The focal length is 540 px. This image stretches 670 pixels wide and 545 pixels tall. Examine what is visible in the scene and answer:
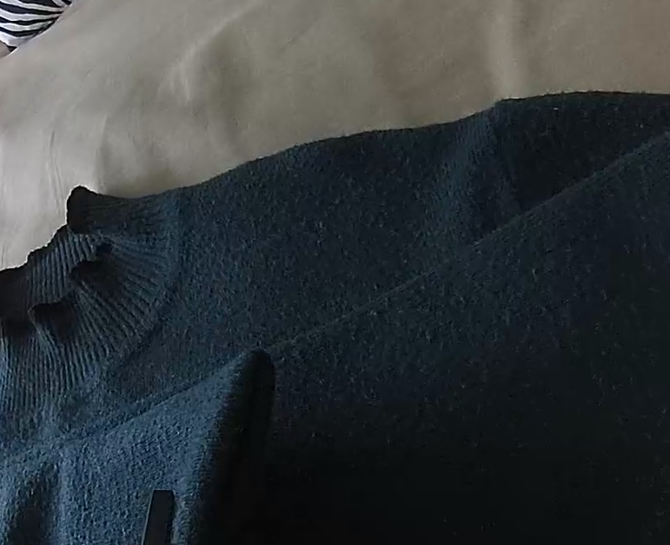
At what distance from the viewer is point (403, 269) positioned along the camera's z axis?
15.3 cm

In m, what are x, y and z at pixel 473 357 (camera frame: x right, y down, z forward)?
(0.034, 0.019, 0.128)

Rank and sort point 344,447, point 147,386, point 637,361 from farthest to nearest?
point 147,386 > point 344,447 > point 637,361

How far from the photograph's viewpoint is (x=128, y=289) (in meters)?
0.205

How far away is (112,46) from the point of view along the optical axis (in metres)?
0.354

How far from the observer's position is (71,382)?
194 millimetres

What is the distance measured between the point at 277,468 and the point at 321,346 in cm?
3.6

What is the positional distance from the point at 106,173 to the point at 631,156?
0.244 m

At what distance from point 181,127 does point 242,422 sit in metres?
0.183

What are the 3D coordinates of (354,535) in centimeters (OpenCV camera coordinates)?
(0.7, 6.2, 12.0)

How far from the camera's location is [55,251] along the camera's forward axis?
24.6cm

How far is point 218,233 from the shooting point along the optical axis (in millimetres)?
195

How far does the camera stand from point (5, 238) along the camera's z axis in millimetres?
301

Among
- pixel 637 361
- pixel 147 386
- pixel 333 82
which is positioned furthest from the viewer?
pixel 333 82

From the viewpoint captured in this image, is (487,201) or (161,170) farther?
(161,170)

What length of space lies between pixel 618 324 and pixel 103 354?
0.177 metres

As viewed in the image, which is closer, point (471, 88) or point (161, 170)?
point (471, 88)

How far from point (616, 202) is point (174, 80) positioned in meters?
0.232

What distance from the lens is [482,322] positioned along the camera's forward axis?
132 mm

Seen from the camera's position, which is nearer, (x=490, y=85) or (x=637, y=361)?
(x=637, y=361)

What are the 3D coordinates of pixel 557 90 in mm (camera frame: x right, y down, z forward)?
(77, -62, 162)

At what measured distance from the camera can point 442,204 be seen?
0.156m

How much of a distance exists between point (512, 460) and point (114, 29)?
40.7 cm
